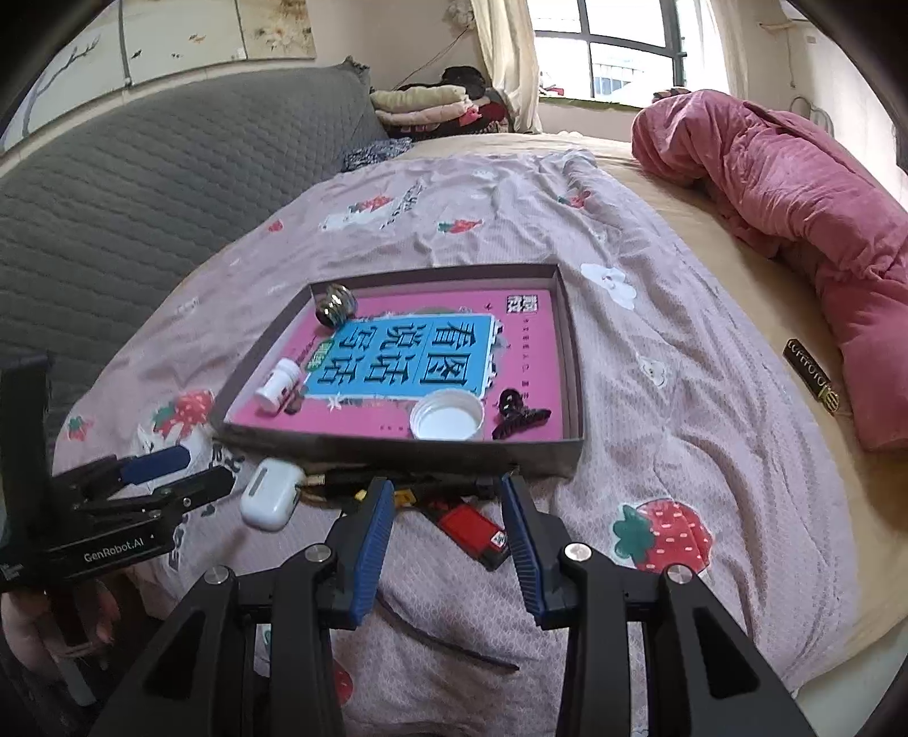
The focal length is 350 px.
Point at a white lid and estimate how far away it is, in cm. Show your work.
Location: (448, 415)
Endpoints: (410, 414), (483, 414)
Apparent size = 483 - 410 = 73 px
Physical size ≈ 5.0 cm
Distance from the camera = focal length · physical size / apparent size = 350 · 5.0 / 73 = 24.0 cm
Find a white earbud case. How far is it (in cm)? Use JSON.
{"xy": [269, 495], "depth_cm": 22.3}
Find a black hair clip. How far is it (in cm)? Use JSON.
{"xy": [520, 416], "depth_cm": 22.6}
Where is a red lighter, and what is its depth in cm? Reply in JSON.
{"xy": [474, 530], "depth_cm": 20.0}
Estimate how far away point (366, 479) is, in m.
0.222
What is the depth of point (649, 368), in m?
0.265
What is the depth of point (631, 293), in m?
0.353
